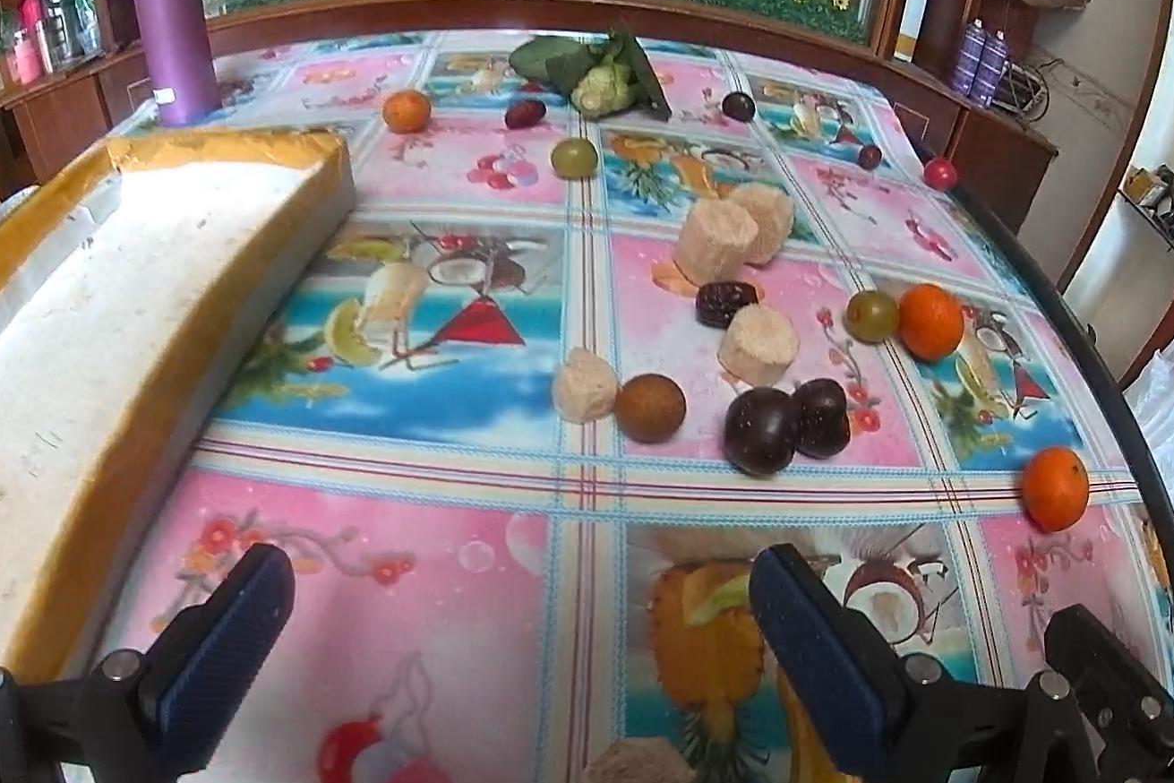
**Applying a synthetic depth-of-field filter focused right near the lens, which would lose less detail, the small orange located at 407,110 or the pale block located at 583,386? Answer in JSON.**
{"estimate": "the pale block"}

**To get the small orange located at 407,110 out of the picture by the longest sideways route, do I slide it right or left? Answer in JSON.**
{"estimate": "right"}

**Of the two ends of the x-interval covering the brown round fruit located at 650,406 and the small orange located at 407,110, which, left or right, is set by the small orange located at 407,110? Answer in JSON.**
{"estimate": "left"}

